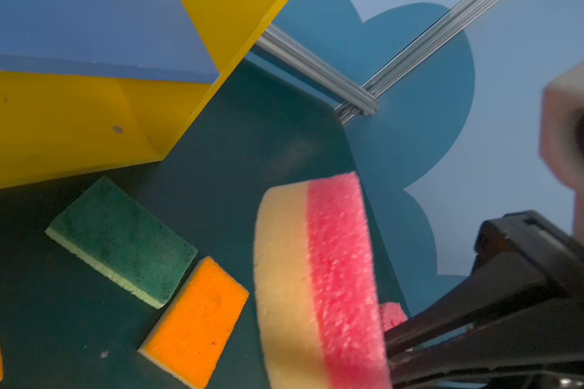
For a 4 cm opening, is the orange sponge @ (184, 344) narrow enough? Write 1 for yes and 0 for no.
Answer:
0
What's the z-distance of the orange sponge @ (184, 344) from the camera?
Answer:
29.6 cm.
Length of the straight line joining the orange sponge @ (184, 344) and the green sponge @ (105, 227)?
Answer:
12.5 cm.
